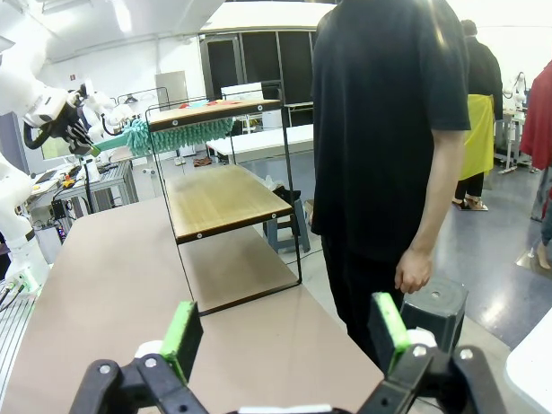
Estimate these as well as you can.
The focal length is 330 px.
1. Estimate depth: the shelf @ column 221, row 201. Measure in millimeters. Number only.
617
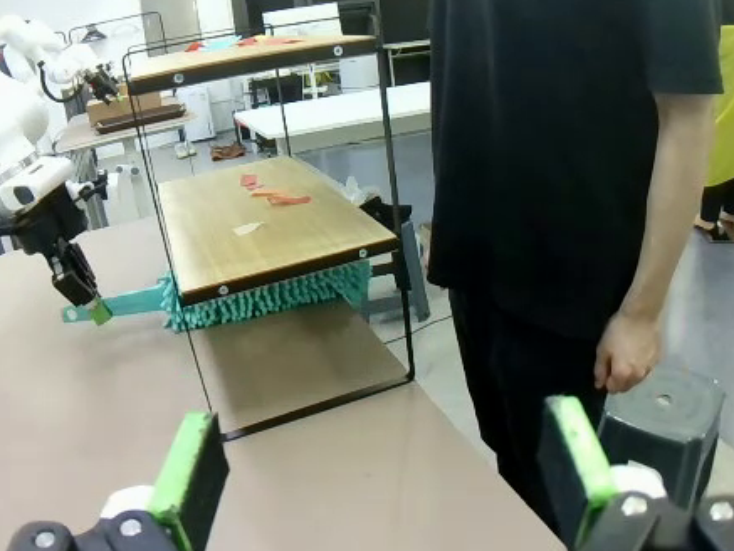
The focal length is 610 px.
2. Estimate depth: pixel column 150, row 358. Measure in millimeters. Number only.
705
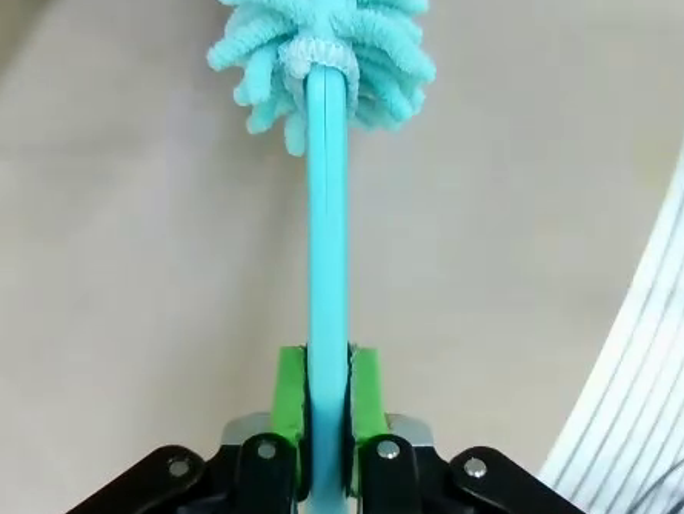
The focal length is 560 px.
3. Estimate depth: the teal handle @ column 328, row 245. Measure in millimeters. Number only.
131
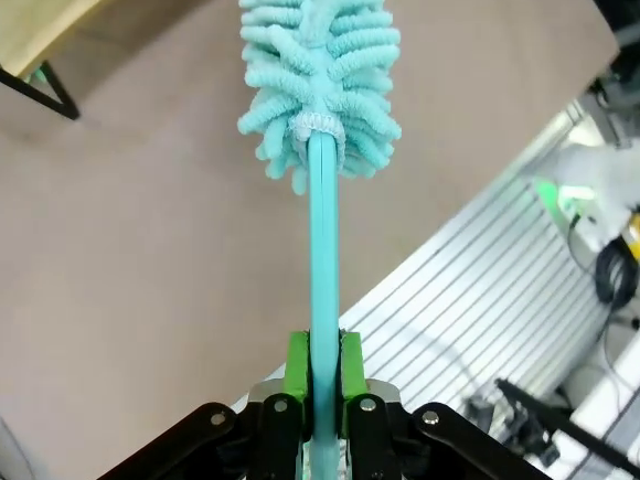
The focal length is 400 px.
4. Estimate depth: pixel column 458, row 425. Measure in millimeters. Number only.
95
